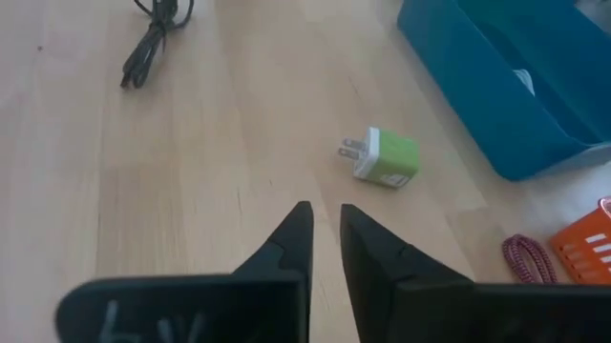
**What's the range from the camera to pixel column 158, row 247, in centimeters? Round it.**
18cm

**Okay, pixel column 369, row 301 versus pixel column 282, row 153: which one's closer to the camera?**
pixel column 369, row 301

**is pixel column 530, row 103 more distant from the lens than pixel column 354, row 92**
no

**I'm wondering how far pixel column 158, row 247 is from pixel column 369, row 301. Measure in centimeters. Round it.**
15cm

**Give the depth of pixel column 495, row 96 relative to the camera. Measure in centimeters. Round it.**
26cm

